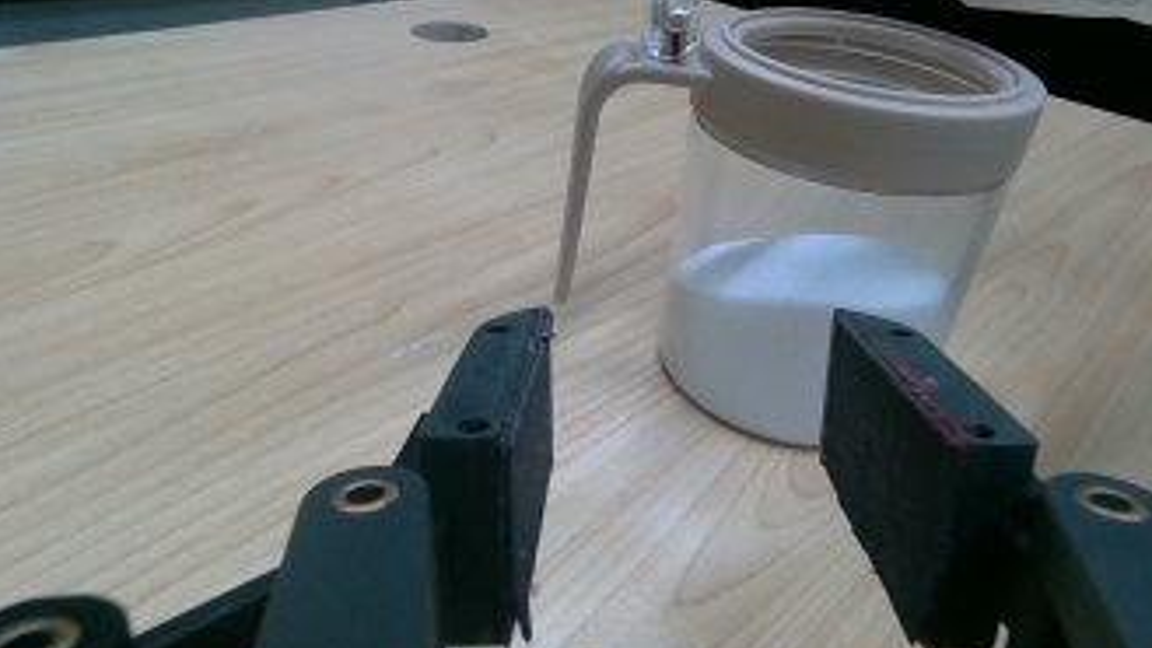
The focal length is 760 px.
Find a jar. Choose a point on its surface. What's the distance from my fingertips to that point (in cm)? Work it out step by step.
Where the fingertips would meet: at (681, 380), depth ≈ 11.4 cm
Jar: at (828, 225), depth ≈ 16.6 cm
Forward = object depth - fingertip depth = 16.6 - 11.4 = 5.2 cm
Right of the fingertips ≈ 3.7 cm
Down from the fingertips ≈ -3.0 cm
Total distance = √(forward² + right² + down²) = √(5.2² + 3.7² + (-3.0)²) = 7.1 cm
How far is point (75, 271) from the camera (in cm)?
23.8
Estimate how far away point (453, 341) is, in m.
0.226
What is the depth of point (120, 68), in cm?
38.4
